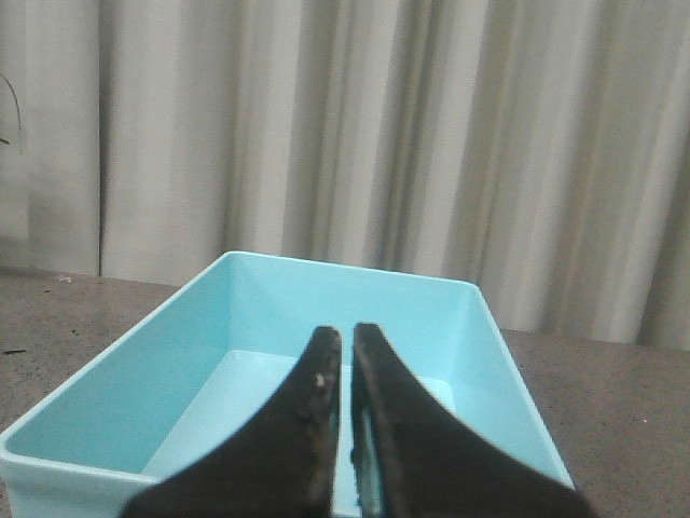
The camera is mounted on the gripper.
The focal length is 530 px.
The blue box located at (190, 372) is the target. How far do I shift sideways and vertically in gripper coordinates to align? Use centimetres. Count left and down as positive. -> 11.6, 17.1
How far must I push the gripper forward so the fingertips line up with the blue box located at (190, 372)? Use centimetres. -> 25.5
